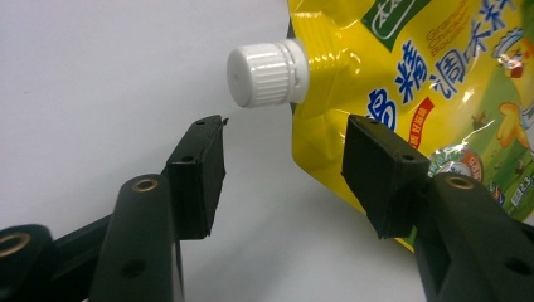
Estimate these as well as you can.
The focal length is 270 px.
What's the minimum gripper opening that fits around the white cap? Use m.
0.025m
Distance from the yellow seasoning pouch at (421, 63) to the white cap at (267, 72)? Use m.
0.074m
